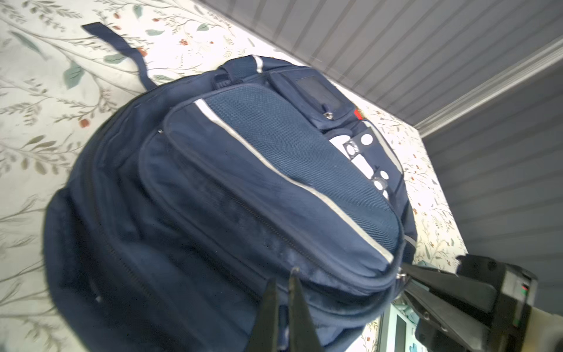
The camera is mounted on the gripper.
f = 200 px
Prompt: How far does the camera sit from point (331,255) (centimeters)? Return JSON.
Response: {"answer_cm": 13.0}

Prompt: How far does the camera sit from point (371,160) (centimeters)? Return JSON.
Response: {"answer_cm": 31.1}

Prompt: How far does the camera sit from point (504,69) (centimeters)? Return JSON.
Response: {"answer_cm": 57.2}

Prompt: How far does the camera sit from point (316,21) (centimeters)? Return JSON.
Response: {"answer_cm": 46.2}

